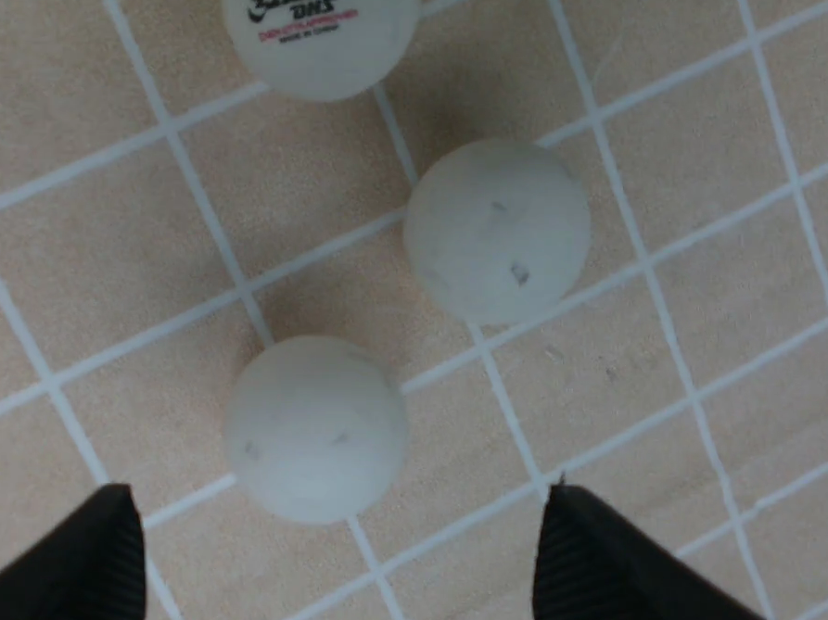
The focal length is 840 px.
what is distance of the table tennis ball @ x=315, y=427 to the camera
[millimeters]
163
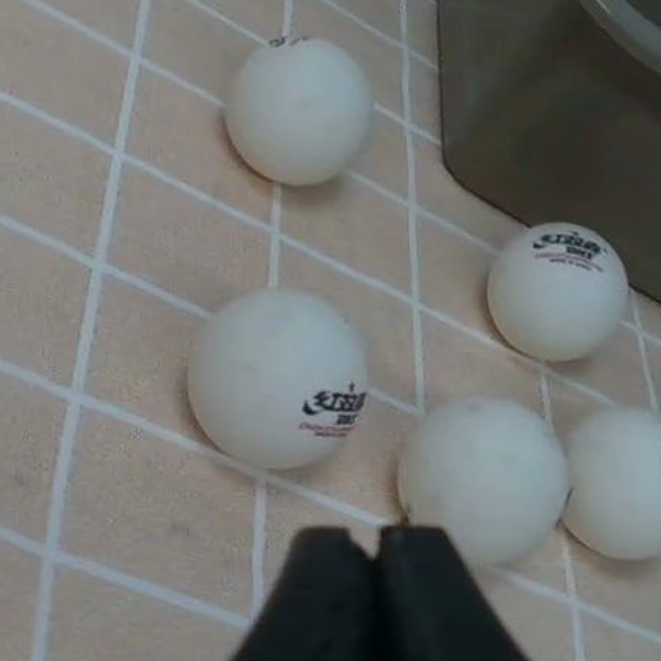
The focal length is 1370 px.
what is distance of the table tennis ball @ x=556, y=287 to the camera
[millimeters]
379
